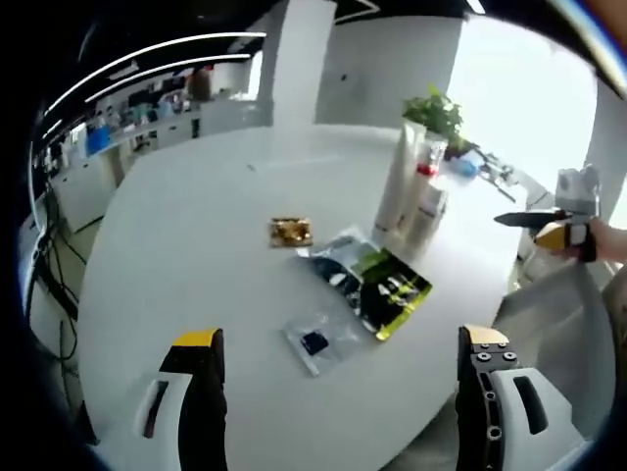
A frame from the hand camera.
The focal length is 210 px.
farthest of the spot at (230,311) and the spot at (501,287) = spot at (501,287)
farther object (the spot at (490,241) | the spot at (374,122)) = spot at (374,122)
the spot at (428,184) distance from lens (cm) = 24.1
